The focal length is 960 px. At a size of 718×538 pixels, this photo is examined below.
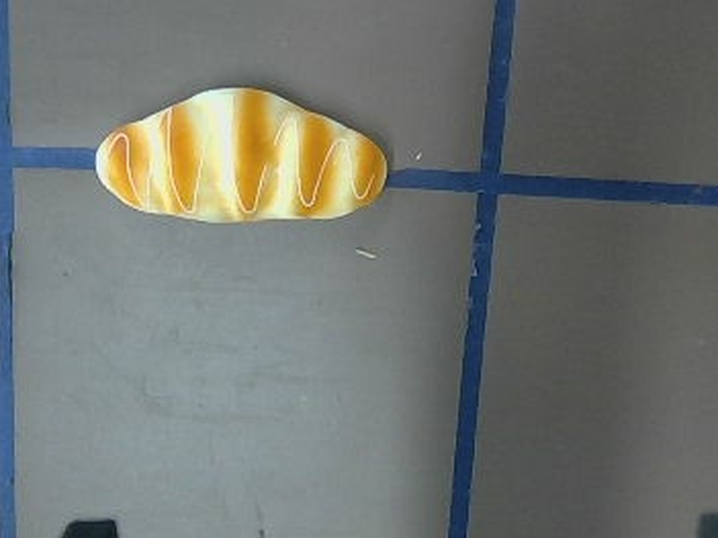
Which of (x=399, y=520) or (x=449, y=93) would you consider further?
(x=399, y=520)

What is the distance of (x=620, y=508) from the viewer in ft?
1.62

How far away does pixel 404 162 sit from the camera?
46.5 centimetres

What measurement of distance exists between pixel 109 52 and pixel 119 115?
0.03 meters

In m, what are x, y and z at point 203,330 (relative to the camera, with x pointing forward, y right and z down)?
(0.482, -0.079, 0.031)

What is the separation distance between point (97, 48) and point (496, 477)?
29.1cm

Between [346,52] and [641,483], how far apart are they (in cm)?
26.3

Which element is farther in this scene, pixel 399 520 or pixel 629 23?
pixel 399 520

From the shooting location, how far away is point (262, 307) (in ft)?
1.57

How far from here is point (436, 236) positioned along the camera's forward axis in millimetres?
471

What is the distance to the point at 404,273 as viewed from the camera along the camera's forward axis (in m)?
0.47

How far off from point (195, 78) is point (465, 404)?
0.21 m

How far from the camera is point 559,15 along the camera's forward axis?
45.2 cm

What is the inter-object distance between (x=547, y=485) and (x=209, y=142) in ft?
0.80

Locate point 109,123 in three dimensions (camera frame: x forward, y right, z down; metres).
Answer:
(0.465, -0.121, -0.070)

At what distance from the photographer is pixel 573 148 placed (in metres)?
0.46

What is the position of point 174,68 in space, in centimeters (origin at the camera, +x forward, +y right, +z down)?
(46.0, -8.8, -9.6)

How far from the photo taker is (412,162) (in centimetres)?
46.5

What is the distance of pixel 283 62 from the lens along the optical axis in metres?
0.46

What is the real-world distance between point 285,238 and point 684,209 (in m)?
0.19

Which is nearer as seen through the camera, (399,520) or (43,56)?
(43,56)
